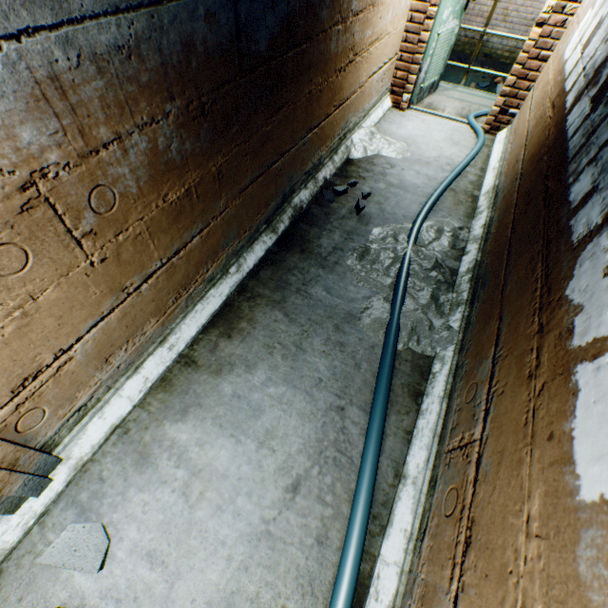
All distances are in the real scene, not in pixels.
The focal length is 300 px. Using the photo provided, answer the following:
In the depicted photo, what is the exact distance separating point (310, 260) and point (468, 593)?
213 centimetres

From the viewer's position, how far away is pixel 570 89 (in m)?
2.12

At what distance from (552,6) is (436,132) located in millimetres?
1462

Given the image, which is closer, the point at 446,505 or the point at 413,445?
the point at 446,505

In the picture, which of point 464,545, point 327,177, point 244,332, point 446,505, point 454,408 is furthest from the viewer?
point 327,177

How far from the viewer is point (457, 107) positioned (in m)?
4.68

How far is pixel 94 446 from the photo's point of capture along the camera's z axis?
1.62 meters

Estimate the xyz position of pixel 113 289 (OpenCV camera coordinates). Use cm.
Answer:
(-89, -7, 141)

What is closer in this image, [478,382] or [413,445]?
[478,382]

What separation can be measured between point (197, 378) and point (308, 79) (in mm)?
2247

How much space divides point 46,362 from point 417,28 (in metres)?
5.08

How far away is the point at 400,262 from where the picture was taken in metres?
2.55

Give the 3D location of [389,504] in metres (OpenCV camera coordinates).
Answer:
(0.45, 1.05, 1.60)

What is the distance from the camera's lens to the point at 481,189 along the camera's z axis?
335 cm

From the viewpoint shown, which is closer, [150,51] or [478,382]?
[150,51]

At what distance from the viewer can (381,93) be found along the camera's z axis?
161 inches

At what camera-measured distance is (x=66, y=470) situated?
153 cm

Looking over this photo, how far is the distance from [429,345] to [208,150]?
73.5 inches

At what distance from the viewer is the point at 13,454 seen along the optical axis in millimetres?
1255

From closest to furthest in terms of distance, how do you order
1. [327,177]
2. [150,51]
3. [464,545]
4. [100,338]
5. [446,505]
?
[464,545]
[150,51]
[446,505]
[100,338]
[327,177]

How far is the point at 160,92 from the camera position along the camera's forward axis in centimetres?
122

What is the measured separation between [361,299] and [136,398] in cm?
166

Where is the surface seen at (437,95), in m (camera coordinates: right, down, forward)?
(2.16, -3.38, 4.92)
